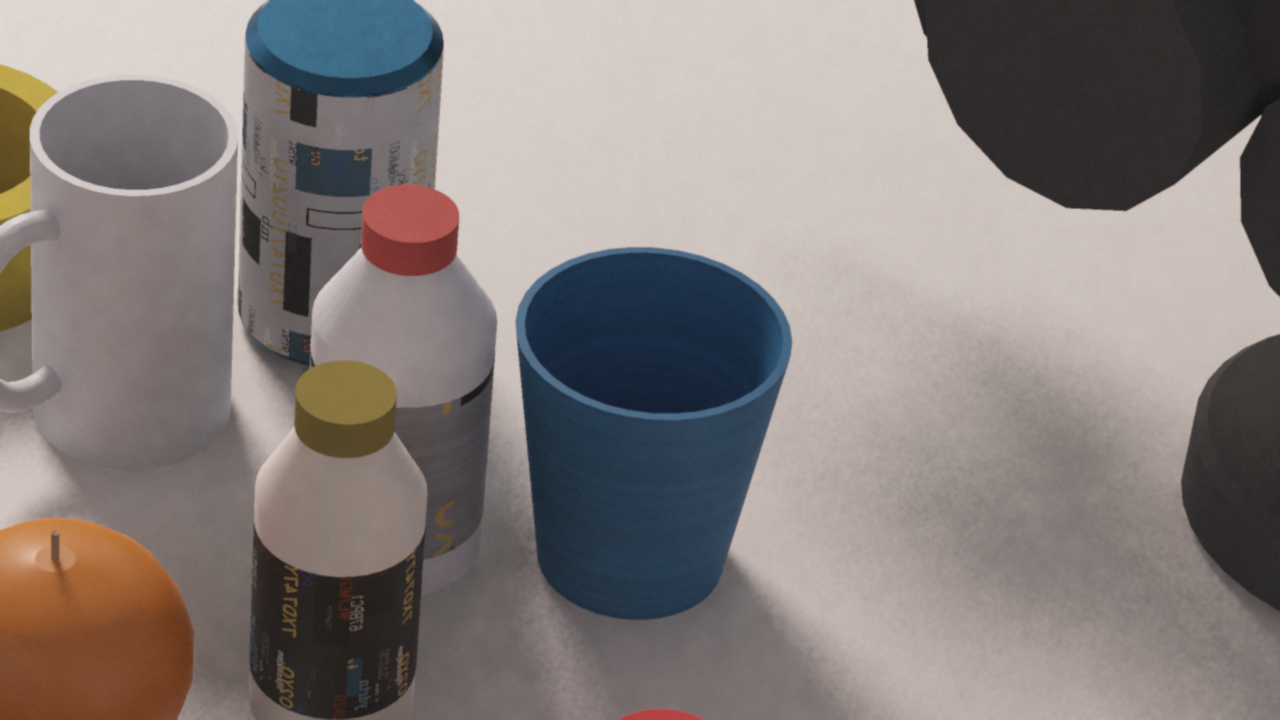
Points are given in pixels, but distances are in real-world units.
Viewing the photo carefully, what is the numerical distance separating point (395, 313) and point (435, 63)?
12.3 centimetres

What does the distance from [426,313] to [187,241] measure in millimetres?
94

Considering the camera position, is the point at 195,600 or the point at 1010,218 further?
the point at 1010,218

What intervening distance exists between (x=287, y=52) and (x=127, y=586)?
8.59 inches

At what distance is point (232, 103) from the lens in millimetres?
1574

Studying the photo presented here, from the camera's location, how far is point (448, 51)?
1612mm

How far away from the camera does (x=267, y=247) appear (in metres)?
1.430

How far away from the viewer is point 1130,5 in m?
1.287

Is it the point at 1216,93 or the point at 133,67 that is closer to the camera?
the point at 1216,93

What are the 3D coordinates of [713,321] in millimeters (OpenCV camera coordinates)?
(24, -12, 1371)

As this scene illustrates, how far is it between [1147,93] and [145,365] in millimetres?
338

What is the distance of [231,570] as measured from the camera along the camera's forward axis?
1.372 meters

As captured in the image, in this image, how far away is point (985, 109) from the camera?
1.344 m

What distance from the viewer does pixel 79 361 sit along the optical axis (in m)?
1.382

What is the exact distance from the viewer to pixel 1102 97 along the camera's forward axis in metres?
1.311

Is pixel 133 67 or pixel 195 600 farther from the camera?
pixel 133 67

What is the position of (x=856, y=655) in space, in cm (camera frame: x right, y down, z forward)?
(7.0, 9.5, 136.4)
